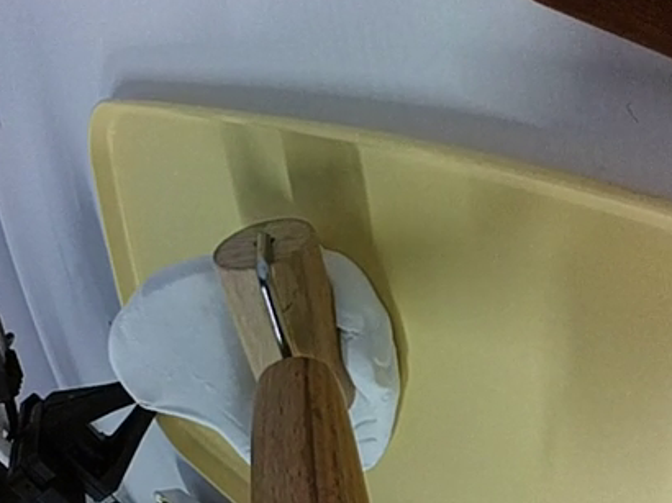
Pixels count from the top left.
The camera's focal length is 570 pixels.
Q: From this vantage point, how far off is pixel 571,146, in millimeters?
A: Looks like 113 mm.
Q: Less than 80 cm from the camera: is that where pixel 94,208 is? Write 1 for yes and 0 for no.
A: 1
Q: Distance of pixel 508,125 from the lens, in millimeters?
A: The camera is 123 mm from pixel 508,125.
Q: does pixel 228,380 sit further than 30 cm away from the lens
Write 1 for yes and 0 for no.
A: 0
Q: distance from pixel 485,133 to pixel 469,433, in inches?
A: Close to 3.6 in.
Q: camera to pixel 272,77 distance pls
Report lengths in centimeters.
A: Estimated at 17.4 cm.
